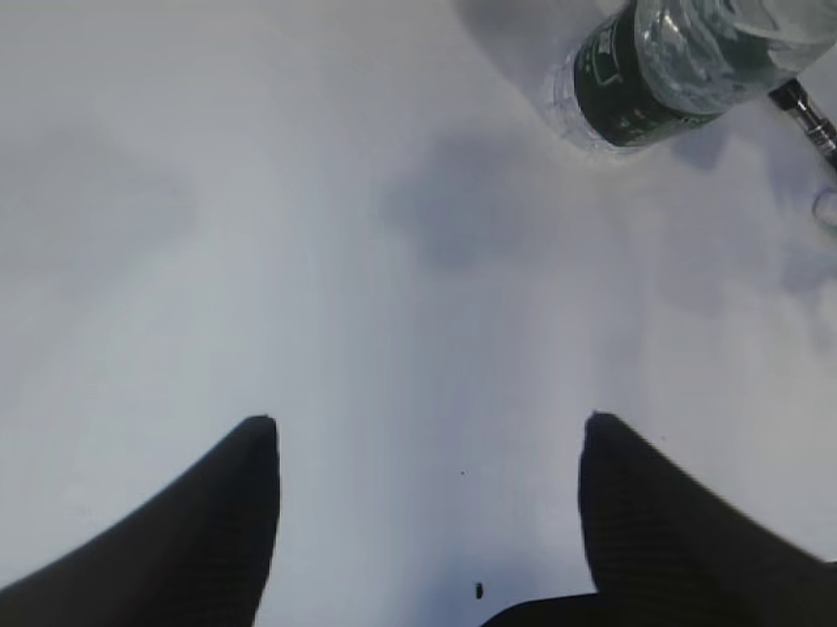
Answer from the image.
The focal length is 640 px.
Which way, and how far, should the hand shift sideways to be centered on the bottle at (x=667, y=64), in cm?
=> right by 8.3 cm
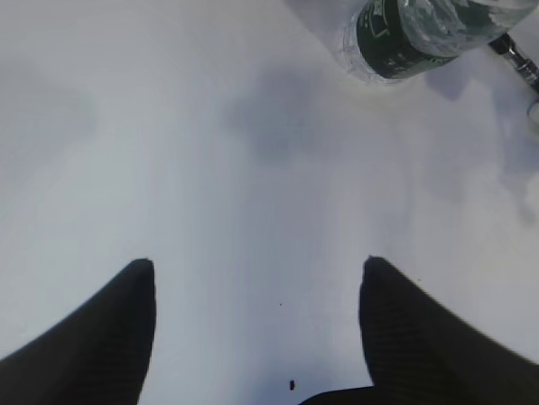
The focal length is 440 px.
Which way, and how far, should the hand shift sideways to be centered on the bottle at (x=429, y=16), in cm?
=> right by 8.5 cm
